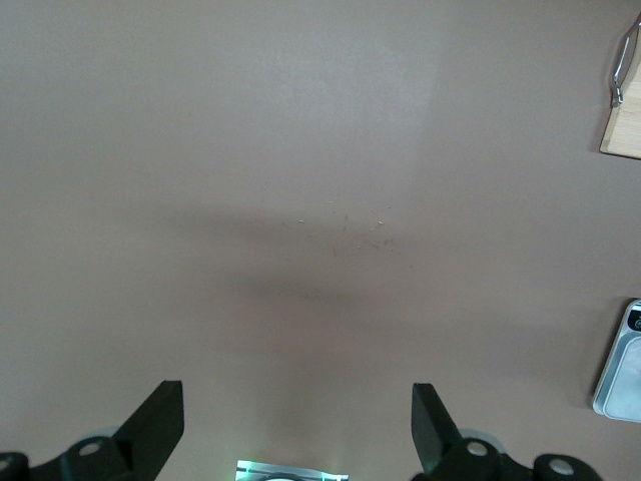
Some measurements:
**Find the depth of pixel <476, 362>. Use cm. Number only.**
62.5

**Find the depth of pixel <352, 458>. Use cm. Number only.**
67.2

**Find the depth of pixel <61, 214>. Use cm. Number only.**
55.9

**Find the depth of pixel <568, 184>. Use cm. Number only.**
55.4

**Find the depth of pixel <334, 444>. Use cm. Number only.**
66.4

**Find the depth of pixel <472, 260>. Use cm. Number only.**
58.1

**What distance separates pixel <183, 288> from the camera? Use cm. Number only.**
58.9

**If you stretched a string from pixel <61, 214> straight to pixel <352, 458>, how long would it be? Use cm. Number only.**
60.8

